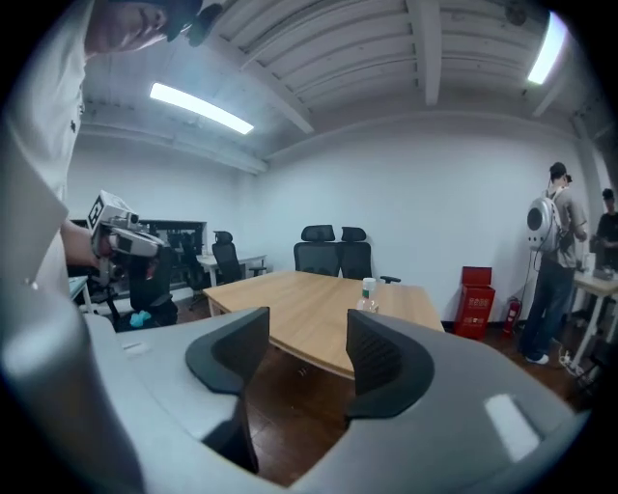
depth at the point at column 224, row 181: 2.09 m
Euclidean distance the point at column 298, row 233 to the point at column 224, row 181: 1.56 m
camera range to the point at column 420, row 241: 1.20 m
